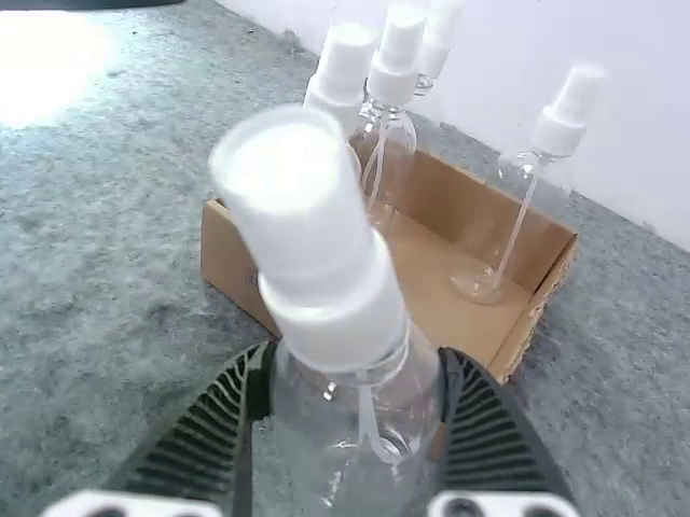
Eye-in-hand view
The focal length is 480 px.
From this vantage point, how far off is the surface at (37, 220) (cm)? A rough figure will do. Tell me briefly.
The z-distance from the camera to the surface at (37, 220) is 28 centimetres.
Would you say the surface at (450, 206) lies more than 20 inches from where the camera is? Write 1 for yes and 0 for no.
0
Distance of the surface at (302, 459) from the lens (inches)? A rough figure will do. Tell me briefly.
The surface at (302, 459) appears at a camera distance of 5 inches.
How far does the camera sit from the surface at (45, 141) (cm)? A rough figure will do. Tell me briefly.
Looking through the camera, the surface at (45, 141) is about 33 centimetres away.
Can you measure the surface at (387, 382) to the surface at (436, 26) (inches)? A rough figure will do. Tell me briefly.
Measured point to point, the surface at (387, 382) and the surface at (436, 26) are 9 inches apart.
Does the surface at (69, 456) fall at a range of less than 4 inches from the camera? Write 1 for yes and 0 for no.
0
